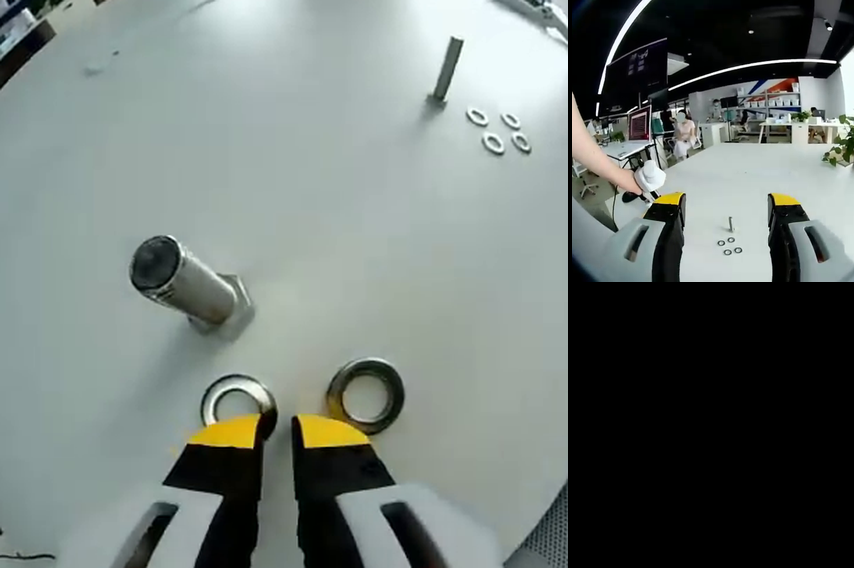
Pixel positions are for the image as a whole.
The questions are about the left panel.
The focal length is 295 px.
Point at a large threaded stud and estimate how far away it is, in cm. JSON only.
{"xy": [183, 284], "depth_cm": 7.9}
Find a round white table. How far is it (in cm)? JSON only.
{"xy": [365, 223], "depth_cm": 14.1}
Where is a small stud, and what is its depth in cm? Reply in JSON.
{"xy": [446, 72], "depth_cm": 12.9}
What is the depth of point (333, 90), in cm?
16.9
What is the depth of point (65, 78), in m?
0.25
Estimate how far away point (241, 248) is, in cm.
14.6
